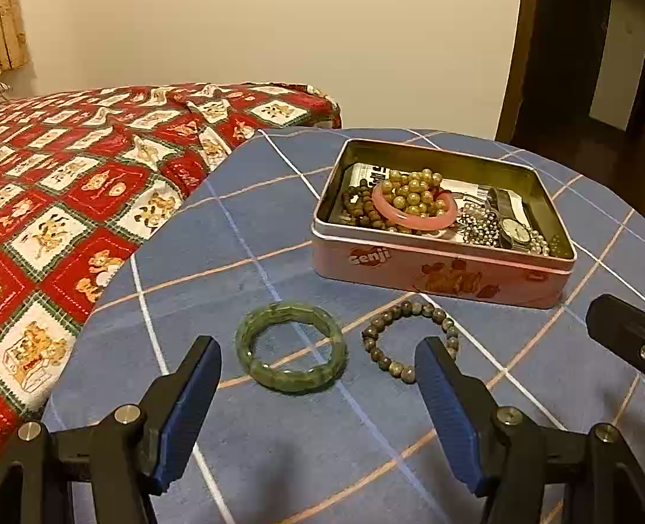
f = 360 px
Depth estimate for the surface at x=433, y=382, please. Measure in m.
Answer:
approximately 0.100 m
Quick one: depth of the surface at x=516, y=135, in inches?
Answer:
approximately 81.6 in
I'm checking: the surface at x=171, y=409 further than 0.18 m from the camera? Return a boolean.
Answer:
false
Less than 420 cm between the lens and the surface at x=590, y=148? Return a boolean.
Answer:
true
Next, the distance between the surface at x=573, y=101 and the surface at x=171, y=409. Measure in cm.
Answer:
approximately 334.1 cm
